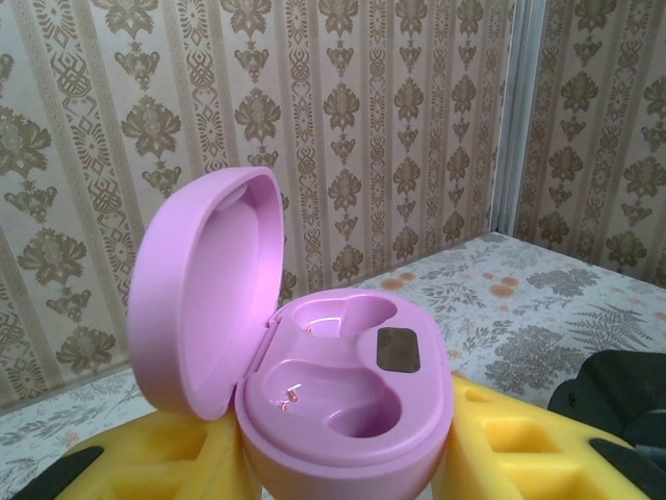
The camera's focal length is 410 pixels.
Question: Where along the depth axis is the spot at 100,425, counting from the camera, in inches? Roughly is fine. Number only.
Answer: 18

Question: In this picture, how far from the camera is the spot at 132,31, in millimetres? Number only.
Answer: 455

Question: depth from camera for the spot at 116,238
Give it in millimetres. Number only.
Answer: 514

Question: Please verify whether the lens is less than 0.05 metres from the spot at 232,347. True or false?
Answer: False.

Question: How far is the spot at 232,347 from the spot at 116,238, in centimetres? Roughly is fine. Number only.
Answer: 50

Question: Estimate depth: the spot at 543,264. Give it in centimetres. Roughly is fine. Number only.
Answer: 75

